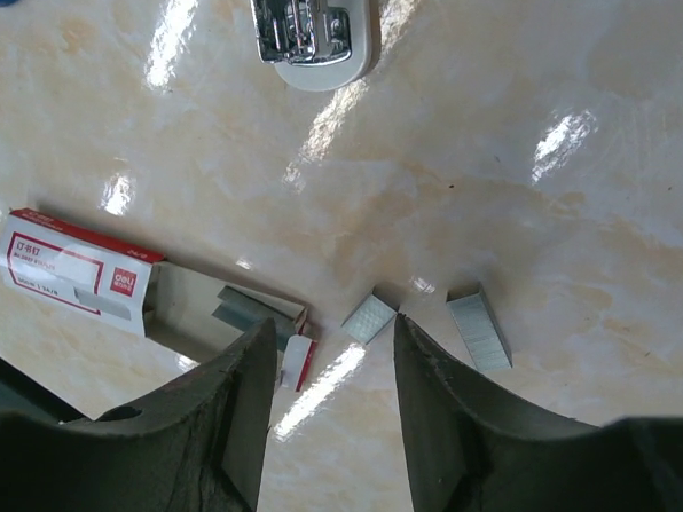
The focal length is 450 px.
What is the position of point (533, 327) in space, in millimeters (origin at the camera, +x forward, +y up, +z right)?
(160, -26, 69)

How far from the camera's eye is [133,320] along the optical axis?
19.0cm

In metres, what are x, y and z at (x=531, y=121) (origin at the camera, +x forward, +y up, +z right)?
(0.130, 0.039, 0.055)

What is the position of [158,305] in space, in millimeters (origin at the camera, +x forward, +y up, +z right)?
(202, -22, -82)

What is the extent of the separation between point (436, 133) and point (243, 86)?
6.5 centimetres

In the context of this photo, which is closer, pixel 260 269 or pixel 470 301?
pixel 470 301

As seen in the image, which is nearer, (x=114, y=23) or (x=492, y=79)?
(x=492, y=79)

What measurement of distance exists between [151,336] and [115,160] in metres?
0.076

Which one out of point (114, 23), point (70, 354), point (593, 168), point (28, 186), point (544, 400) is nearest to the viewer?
point (593, 168)

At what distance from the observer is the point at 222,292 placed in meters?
0.189

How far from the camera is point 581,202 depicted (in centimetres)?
13.6

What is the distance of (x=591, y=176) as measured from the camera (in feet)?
0.434

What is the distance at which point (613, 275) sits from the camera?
143 millimetres

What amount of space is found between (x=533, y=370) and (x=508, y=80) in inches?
4.15

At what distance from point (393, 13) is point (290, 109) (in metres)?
0.043

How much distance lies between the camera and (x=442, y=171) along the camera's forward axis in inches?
5.67

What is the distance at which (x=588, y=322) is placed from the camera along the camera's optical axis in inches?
6.03

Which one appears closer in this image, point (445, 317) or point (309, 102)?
point (309, 102)

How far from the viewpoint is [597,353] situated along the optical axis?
0.158 m

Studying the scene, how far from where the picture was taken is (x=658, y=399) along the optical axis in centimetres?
15.9

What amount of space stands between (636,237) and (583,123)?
1.59 inches

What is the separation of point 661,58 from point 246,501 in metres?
0.149

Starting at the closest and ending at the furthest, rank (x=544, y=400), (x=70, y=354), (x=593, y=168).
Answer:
(x=593, y=168) → (x=544, y=400) → (x=70, y=354)
